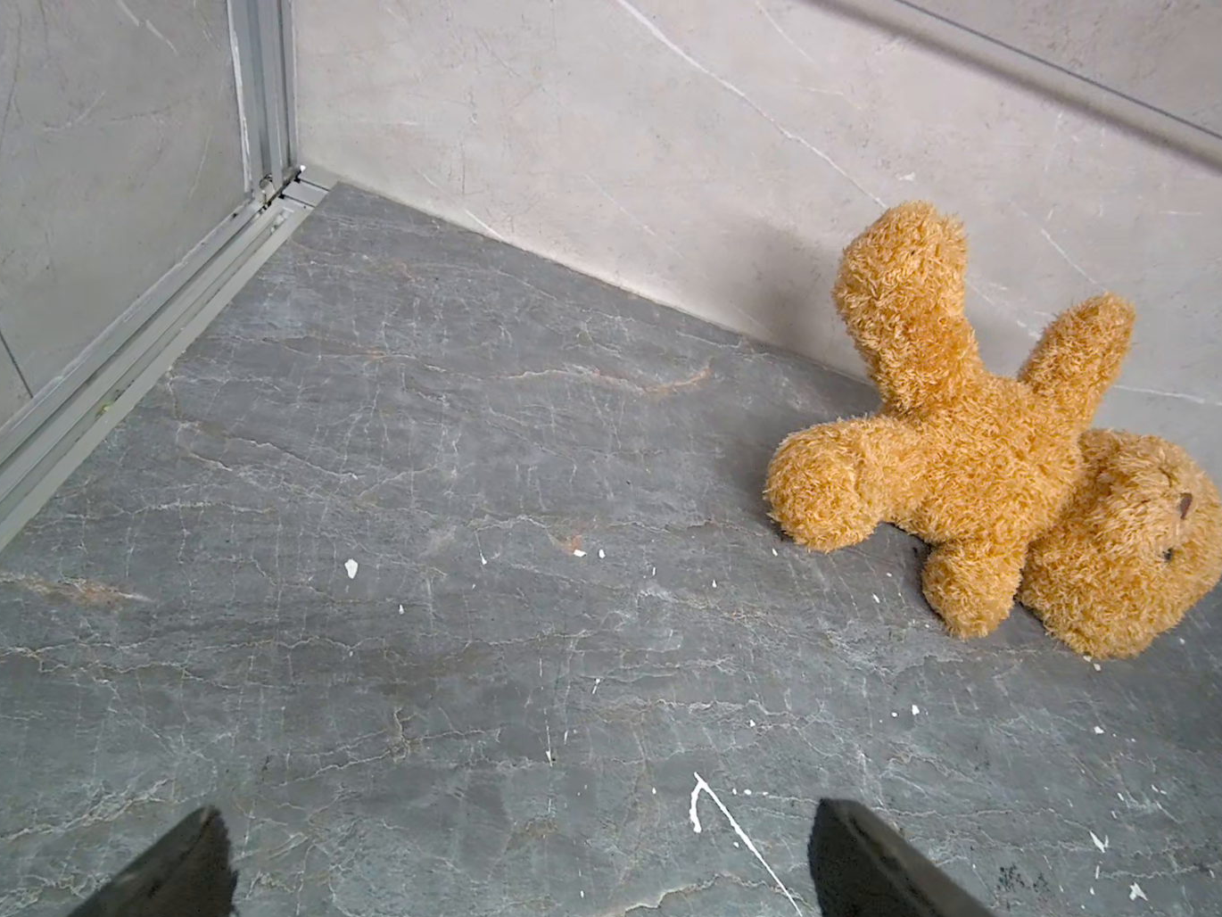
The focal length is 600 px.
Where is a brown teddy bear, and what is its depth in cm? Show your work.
Pixel: (966, 462)
Endpoints: (935, 608), (1085, 301)
Apparent size = sqrt((1085 - 935)**2 + (608 - 301)**2) = 342 px
True size ~ 20.6 cm
Depth = focal length * true size / apparent size = 600 * 20.6 / 342 = 36.1 cm
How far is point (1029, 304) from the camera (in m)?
0.482
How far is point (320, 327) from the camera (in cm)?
40.5
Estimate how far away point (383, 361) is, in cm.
40.2
